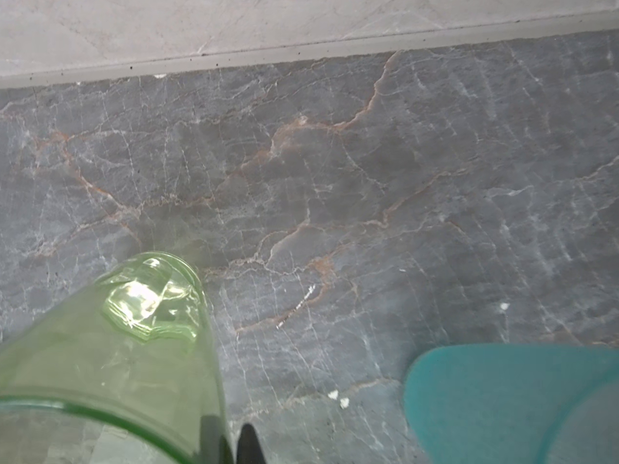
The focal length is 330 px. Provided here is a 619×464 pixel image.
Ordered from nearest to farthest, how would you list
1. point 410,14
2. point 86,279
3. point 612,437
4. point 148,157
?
point 612,437
point 86,279
point 148,157
point 410,14

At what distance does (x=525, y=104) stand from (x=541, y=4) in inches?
2.49

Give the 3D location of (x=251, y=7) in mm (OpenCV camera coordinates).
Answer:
(-41, -140, 223)

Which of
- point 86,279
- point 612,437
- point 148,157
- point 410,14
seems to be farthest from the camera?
point 410,14

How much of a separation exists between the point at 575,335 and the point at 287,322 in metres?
0.162

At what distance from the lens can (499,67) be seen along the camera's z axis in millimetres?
254

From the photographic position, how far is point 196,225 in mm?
210

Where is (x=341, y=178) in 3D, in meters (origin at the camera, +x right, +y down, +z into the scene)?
(0.017, -0.032, 0.228)

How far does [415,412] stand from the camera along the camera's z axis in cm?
18.8

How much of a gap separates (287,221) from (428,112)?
0.372ft

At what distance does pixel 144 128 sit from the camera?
21.8 centimetres

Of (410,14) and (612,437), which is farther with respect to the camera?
(410,14)

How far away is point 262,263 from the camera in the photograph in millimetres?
211

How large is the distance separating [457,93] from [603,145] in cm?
8.7

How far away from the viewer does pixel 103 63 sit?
223 mm

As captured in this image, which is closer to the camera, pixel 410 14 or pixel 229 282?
pixel 229 282

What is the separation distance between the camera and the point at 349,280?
0.709 ft

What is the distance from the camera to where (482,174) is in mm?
239

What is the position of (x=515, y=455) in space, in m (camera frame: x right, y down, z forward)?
(0.057, 0.061, 0.109)

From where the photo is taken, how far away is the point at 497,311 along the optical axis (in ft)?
0.733

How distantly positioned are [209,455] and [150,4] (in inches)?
9.70

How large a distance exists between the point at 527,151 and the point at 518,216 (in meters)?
0.039
